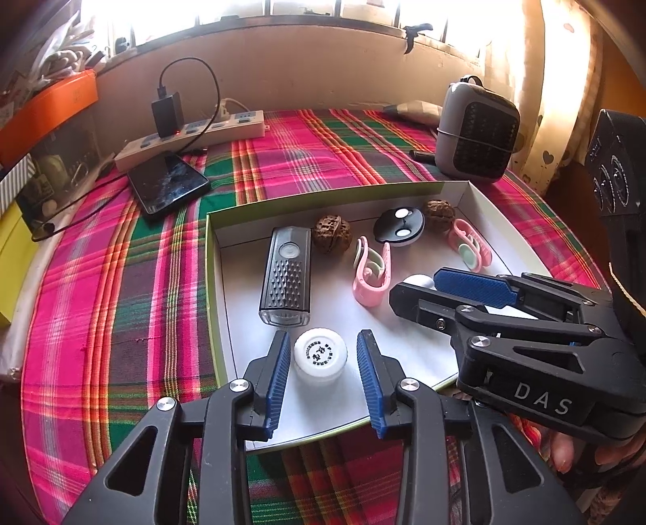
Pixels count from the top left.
- If the phone were pulled directly toward the small white capped bottle @ (320, 357), would it move to the right or left in the image?
1. left
2. right
- 2
- To tow the power strip over to the grey heater, which way should the robot drag it, left or right?
1. right
2. left
- 1
- Cutting a taut straight cable from the camera to each object, which object, the phone or the small white capped bottle @ (320, 357), gets the shorter cable?
1. the phone
2. the small white capped bottle
- 2
- Suppose this photo were printed on window glass so it reads correctly from indoors. Seen from outdoors, is the power strip to the right or left of the small white capped bottle @ (320, 357)?
1. right
2. left
- 1
- To set a cup down right next to the phone, which side of the image should it go on, right or left?
1. left
2. right
- 1
